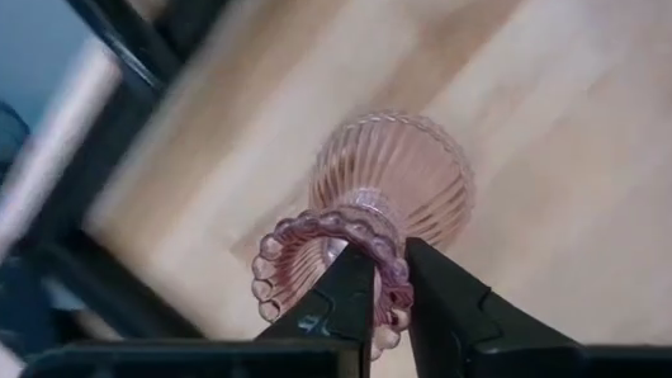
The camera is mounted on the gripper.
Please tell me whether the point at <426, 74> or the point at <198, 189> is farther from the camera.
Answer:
I think the point at <198, 189>.
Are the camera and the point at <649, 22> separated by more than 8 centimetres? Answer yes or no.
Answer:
Yes
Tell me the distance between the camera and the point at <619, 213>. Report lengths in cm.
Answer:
Roughly 17.3 centimetres from the viewpoint.
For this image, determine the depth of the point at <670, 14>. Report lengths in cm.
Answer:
15.5 centimetres, roughly.
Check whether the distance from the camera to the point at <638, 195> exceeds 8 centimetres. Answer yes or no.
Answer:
Yes
